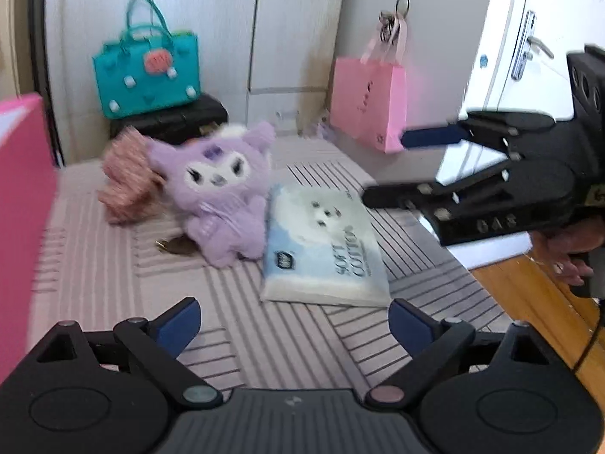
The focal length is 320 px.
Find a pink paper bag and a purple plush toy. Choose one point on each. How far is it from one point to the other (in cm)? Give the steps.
Pink paper bag: pixel (369, 88), depth: about 90.1 cm
Purple plush toy: pixel (217, 179), depth: about 22.9 cm
Offset in the image plane: about 49.2 cm
Depth offset = 90.1 - 22.9 = 67.2 cm
Total distance = sqrt(offset in the image plane^2 + depth offset^2) = sqrt(49.2^2 + 67.2^2) = 83.3 cm
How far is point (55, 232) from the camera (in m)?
0.240
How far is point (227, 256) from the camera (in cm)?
23.8
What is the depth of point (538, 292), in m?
1.198
